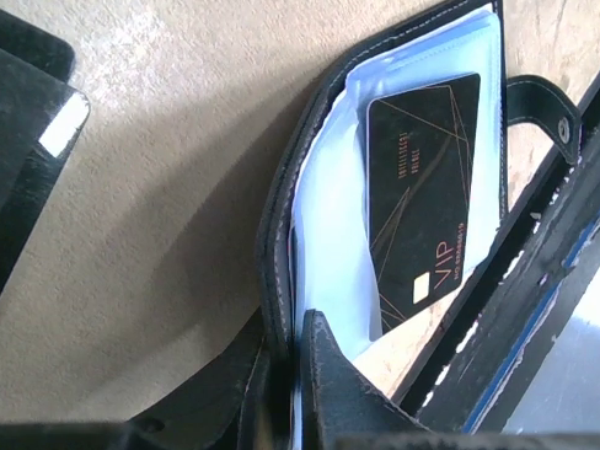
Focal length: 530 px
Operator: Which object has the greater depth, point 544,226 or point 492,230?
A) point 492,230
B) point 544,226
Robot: B
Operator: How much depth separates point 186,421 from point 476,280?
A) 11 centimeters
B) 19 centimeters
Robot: B
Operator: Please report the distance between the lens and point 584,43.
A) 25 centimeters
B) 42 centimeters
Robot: A
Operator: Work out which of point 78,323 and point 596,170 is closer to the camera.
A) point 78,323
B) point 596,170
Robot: A
